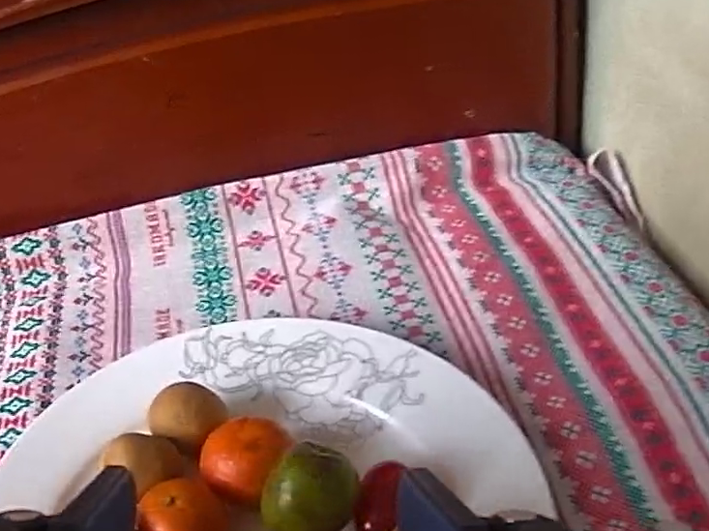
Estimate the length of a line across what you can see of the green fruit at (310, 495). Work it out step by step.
Real span: about 2.9 cm
Edge pixels: (265, 482), (353, 509)
Span in the image = sqrt((353 - 265)^2 + (509 - 482)^2) = 92 px
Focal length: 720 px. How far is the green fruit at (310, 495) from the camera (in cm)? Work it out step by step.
Distance from the camera = focal length * real span / span in the image = 720 * 2.9 / 92 = 22.7 cm
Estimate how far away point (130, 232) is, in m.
0.372
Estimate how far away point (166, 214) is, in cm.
37.2
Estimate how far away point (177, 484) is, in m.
0.234
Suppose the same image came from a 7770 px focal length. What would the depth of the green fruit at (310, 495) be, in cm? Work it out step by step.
Distance from the camera = focal length * real span / span in the image = 7770 * 2.9 / 92 = 244.9 cm
